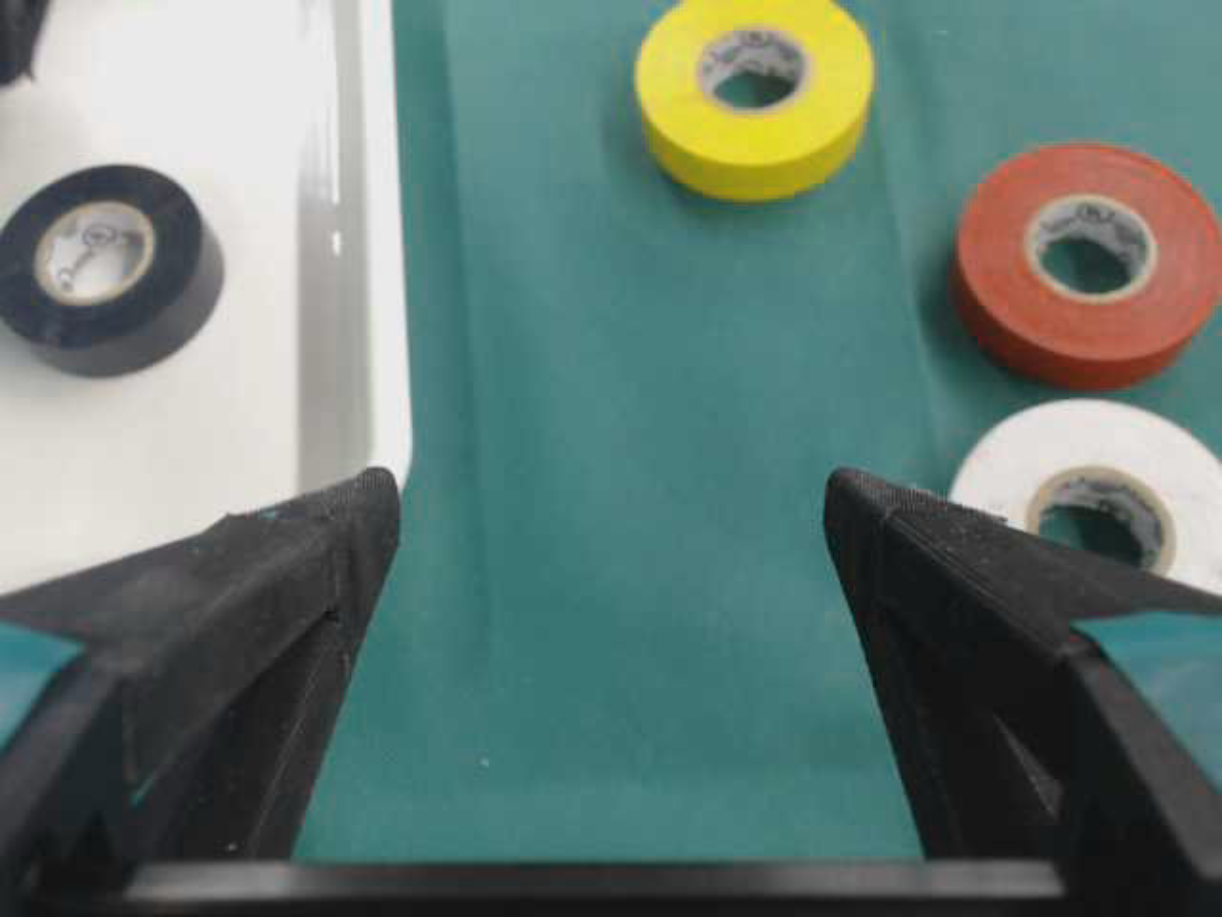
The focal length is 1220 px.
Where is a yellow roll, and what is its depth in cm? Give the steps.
Location: (728, 151)
Opposite edges: (640, 101), (867, 101)
Apparent size = 867 - 640 = 227 px
Real size ~ 7.1 cm
Distance = focal length * real size / apparent size = 1220 * 7.1 / 227 = 38.2 cm
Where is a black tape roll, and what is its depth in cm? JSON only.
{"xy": [125, 218], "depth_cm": 37.9}
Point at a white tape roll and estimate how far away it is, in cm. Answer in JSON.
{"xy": [1104, 457], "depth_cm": 31.8}
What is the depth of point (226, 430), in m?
0.365
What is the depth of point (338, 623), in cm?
14.4
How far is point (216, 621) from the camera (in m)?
0.106
